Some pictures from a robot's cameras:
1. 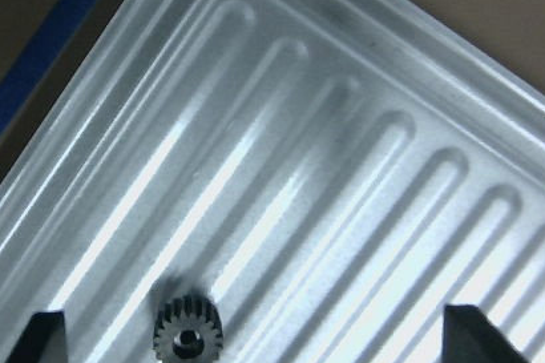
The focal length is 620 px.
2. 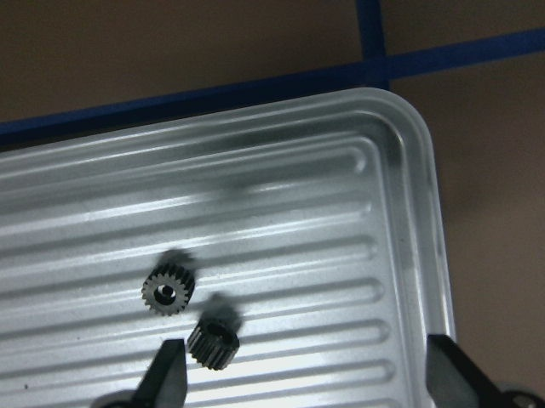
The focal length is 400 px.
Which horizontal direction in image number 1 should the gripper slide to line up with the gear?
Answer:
left
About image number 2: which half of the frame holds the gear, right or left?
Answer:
left
